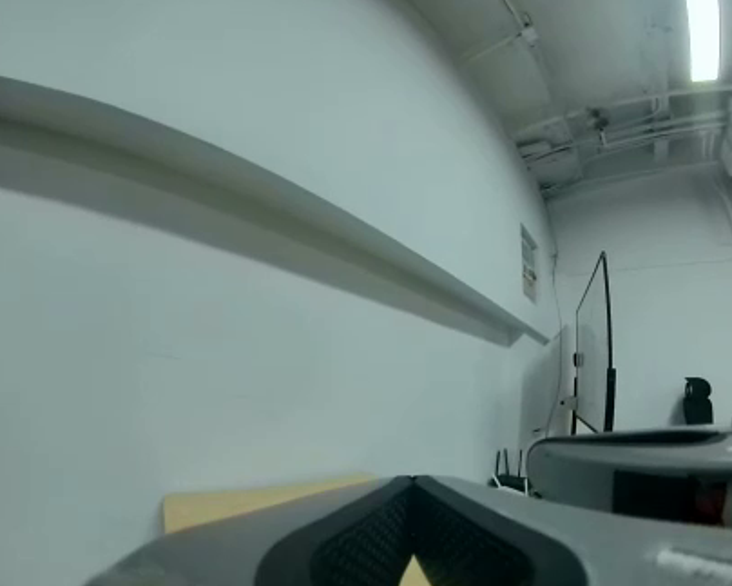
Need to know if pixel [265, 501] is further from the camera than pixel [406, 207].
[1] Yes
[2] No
[2] No
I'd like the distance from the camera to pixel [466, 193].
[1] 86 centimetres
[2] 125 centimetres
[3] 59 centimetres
[2] 125 centimetres
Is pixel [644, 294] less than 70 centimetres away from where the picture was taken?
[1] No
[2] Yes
[1] No
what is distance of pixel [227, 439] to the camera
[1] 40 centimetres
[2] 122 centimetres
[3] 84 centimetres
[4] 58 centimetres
[4] 58 centimetres
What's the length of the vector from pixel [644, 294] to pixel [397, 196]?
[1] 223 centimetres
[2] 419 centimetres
[1] 223 centimetres
